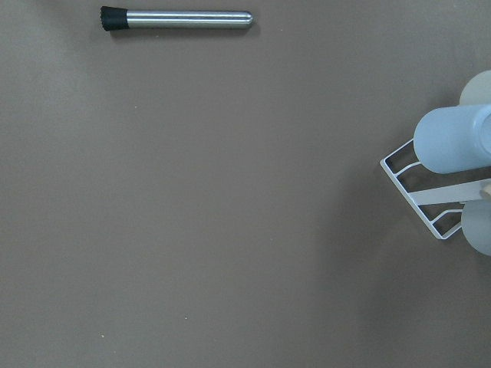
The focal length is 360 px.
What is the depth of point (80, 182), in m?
0.48
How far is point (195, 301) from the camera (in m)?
0.47
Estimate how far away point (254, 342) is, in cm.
46.5
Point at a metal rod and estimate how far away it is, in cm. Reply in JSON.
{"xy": [180, 18], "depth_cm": 48.6}
